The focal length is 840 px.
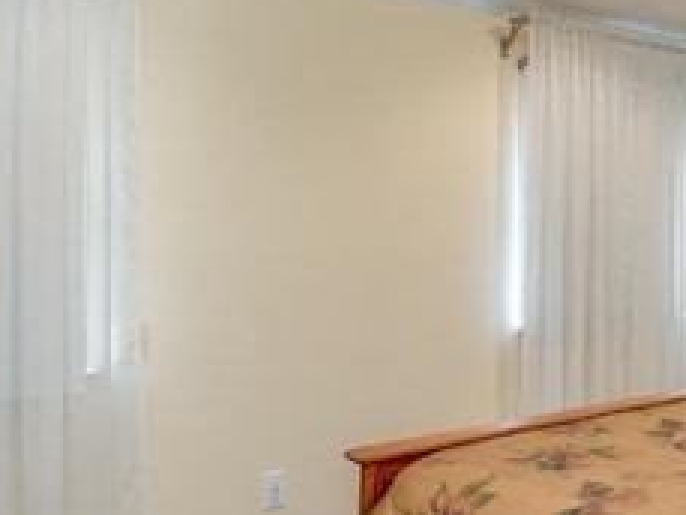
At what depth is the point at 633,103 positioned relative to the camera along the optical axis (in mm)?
3880

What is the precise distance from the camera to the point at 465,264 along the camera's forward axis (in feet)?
12.0

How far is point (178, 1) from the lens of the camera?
3.03m

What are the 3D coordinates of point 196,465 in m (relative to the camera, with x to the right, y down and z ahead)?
(-0.48, 0.73, 3.10)

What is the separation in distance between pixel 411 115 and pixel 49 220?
1486 millimetres

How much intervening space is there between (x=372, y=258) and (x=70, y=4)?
141cm

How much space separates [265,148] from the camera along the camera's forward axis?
3198 millimetres

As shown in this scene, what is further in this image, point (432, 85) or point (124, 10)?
point (432, 85)

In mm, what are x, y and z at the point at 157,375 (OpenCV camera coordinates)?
(-598, 399, 3023)

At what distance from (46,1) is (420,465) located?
1.76 metres

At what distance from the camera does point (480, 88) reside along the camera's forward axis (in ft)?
12.0

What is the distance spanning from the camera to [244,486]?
3.19m

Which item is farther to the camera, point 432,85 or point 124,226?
point 432,85

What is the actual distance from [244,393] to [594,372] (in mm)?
1641

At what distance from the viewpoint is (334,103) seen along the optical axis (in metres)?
3.33

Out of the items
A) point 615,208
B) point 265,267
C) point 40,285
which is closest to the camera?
point 40,285

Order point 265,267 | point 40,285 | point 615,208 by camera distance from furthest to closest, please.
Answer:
point 615,208, point 265,267, point 40,285

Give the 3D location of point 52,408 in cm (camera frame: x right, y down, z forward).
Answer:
(-83, 44, 269)

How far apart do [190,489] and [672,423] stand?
167 centimetres

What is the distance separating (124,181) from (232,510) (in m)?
1.24

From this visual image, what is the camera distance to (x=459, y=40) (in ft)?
11.9

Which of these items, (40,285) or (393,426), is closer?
(40,285)

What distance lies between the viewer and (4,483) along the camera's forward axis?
2.71 meters
